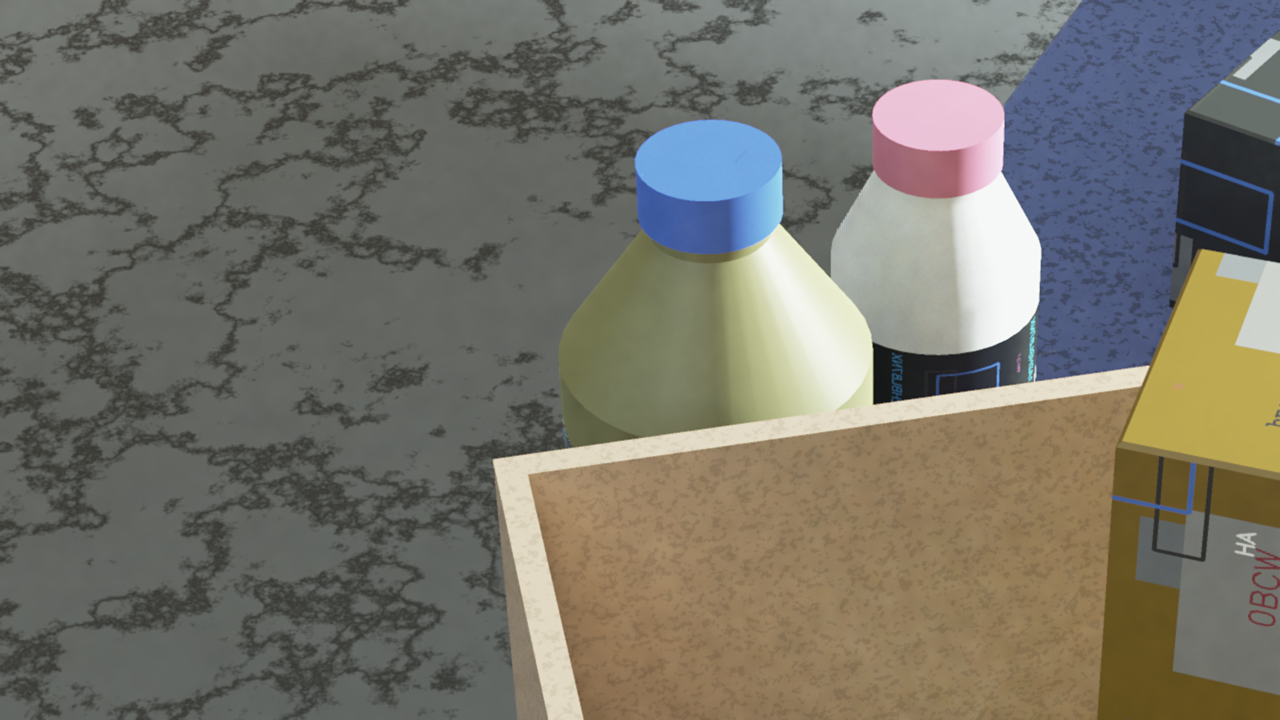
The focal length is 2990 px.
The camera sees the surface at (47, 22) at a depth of 230.1 centimeters.
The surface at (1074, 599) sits 64.0 centimeters from the camera.
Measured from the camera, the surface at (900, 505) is 61.5 centimeters away.
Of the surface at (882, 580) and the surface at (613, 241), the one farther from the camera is the surface at (613, 241).
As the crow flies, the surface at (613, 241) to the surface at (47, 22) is 54.4 centimeters.
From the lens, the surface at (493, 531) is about 179.7 centimeters away.
